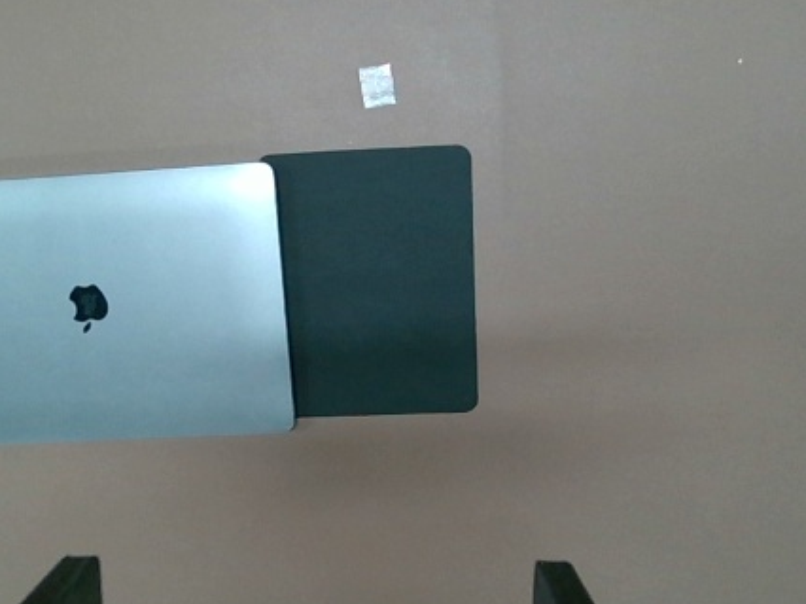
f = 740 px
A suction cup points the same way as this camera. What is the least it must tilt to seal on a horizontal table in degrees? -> 9
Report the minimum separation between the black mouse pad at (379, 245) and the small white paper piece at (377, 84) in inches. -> 1.2
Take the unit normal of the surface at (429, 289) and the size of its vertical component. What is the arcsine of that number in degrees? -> 90
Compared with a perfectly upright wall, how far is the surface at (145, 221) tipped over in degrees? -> 90
